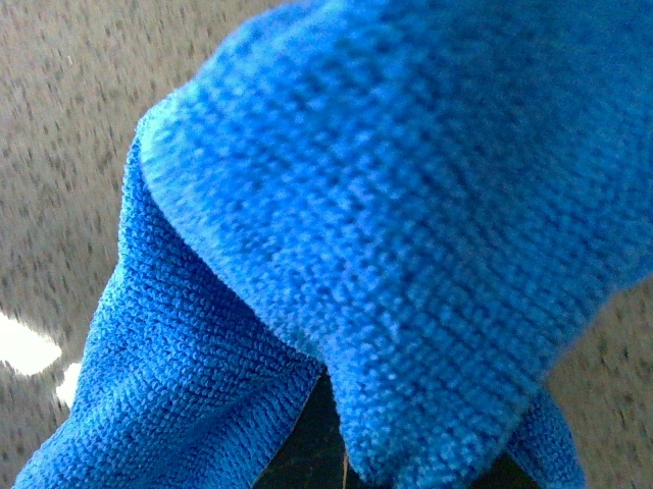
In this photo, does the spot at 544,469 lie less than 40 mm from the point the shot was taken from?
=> no
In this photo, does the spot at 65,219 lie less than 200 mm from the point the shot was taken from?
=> yes
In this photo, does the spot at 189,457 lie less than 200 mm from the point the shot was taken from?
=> yes
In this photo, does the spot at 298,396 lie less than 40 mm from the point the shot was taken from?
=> no
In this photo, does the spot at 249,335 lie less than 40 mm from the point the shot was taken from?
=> no
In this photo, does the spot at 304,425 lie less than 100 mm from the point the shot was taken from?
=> yes
